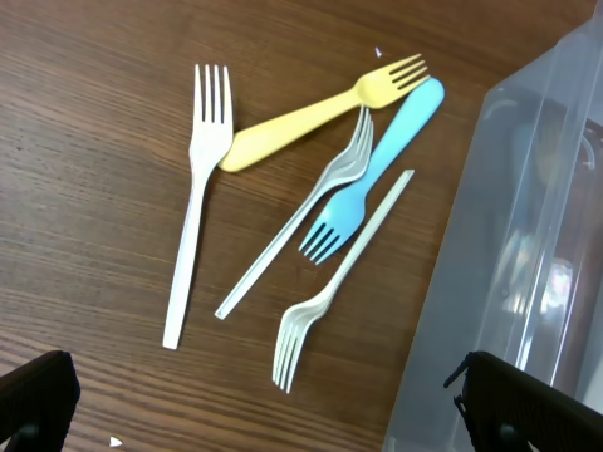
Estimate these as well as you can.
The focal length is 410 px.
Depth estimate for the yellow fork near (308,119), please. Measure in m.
roughly 0.263 m

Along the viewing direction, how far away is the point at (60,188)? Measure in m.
roughly 0.229 m

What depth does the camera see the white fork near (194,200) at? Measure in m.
roughly 0.246 m

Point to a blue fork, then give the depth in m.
(373,170), 0.279 m

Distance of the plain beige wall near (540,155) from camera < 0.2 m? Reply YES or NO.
This image doesn't seem to have a plain beige wall in it.

